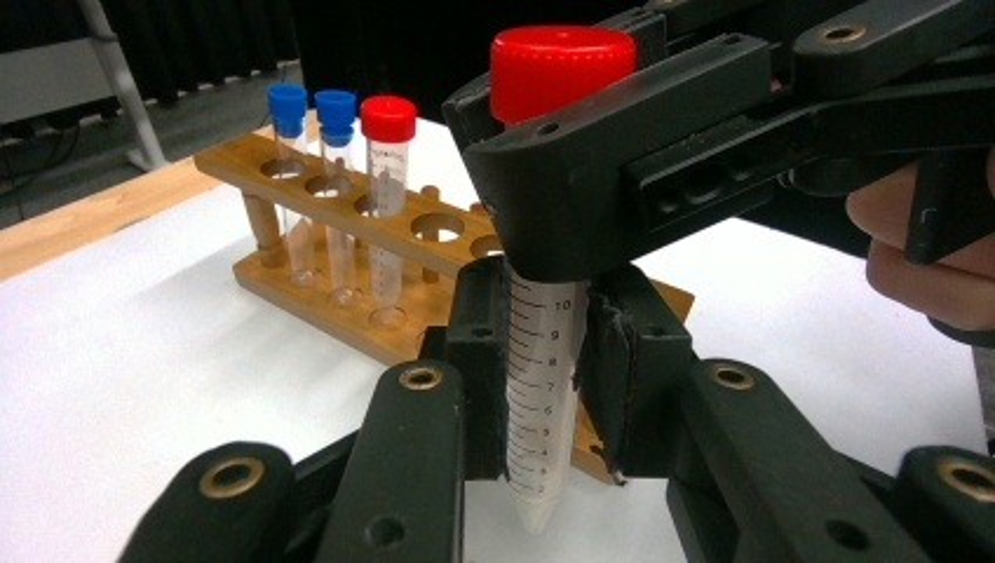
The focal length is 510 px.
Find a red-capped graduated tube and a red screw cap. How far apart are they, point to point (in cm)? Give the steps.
Red-capped graduated tube: at (554, 62), depth ≈ 5.9 cm
Red screw cap: at (388, 113), depth ≈ 18.9 cm
Offset in the image plane ≈ 6.0 cm
Depth offset = 18.9 − 5.9 = 13.0 cm
Straight-line distance = √(offset in the image plane² + depth offset²) = √(6.0² + 13.0²) = 14.3 cm
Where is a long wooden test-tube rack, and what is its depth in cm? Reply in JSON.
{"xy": [440, 245], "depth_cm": 20.4}
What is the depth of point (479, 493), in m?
0.215
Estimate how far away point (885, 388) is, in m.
0.272
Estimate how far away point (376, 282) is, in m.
0.248
